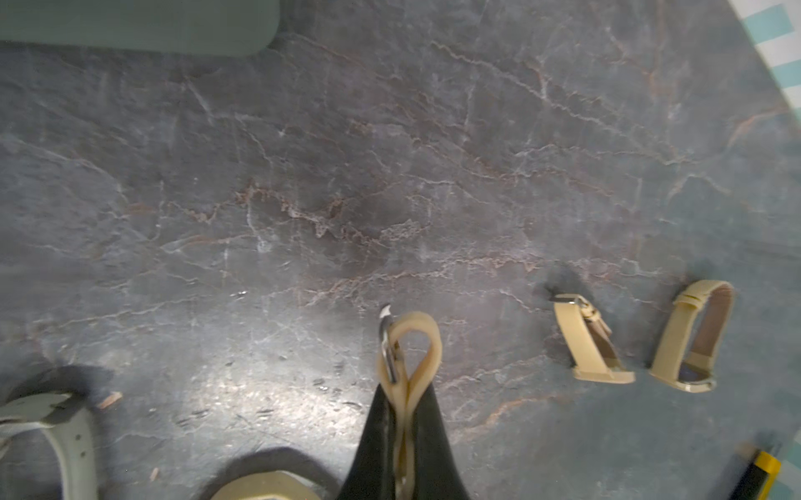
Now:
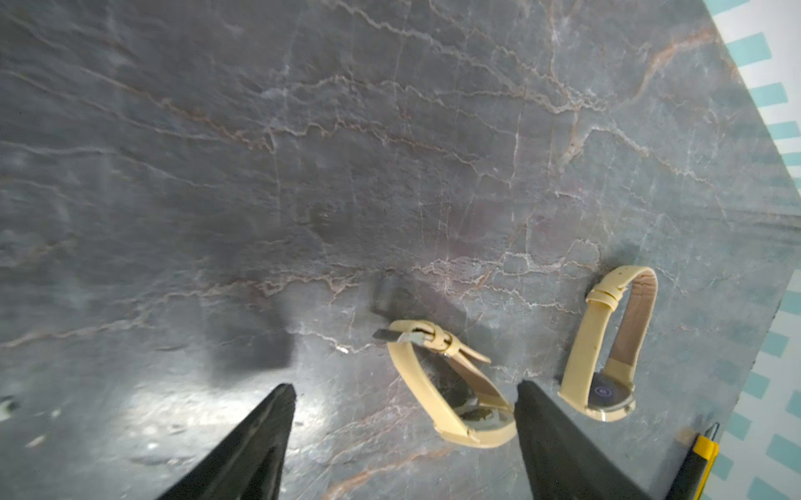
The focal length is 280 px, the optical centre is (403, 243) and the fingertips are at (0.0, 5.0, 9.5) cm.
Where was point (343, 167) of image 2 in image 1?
[544, 195]
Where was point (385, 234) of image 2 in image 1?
[558, 238]
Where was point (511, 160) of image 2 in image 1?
[634, 196]
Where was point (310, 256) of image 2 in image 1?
[519, 246]
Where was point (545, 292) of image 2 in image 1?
[645, 291]
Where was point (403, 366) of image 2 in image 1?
[567, 320]
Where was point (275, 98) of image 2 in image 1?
[521, 156]
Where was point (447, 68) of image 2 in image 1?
[605, 138]
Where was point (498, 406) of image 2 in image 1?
[616, 365]
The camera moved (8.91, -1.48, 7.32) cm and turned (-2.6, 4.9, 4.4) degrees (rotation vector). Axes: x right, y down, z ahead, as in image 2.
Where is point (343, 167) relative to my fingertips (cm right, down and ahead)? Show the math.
Match in image 1: (544, 195)
Lens distortion: small
Without the rotation = (544, 195) rotated by (2.6, -4.9, -4.4) degrees = (512, 174)
Disparity in x = 512 - 343 = 169 px
Pixels from centre = 512 - 403 = 109 px
Depth = (focal length * move right - pixels from centre * move ahead) / disparity = (280 * 8.91 - 109 * 7.32) / 169 = (2494.8 - 797.88) / 169 = 1696.92 / 169 = 10.0 cm
Right of the camera ~ -2.2 cm
Down from the camera ~ -2.5 cm
From the fingertips = (right, down, depth) - fingertips = (-2.2, -2.5, 10.0) - (0.0, 5.0, 9.5) = (-2.2, -7.5, 0.5) cm
Would closing now pinch that exact spot? no
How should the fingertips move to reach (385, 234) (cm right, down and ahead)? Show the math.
Match in image 1: (558, 238)
Lens distortion: small
Without the rotation = (558, 238) rotated by (2.6, -4.9, -4.4) degrees = (527, 215)
Disparity in x = 527 - 385 = 142 px
Pixels from centre = 527 - 403 = 124 px
Depth = (focal length * move right - pixels from centre * move ahead) / disparity = (280 * 8.91 - 124 * 7.32) / 142 = (2494.8 - 907.68) / 142 = 1587.12 / 142 = 11.2 cm
Right of the camera = (x - centre x) * depth / focal length = (385 - 403) * 11.2 / 280 = -0.7 cm
Down from the camera = (y - centre y) * depth / focal length = (234 - 243) * 11.2 / 280 = -0.4 cm
From the fingertips = (right, down, depth) - fingertips = (-0.7, -0.4, 11.2) - (0.0, 5.0, 9.5) = (-0.7, -5.4, 1.7) cm
Would closing now pinch that exact spot? no
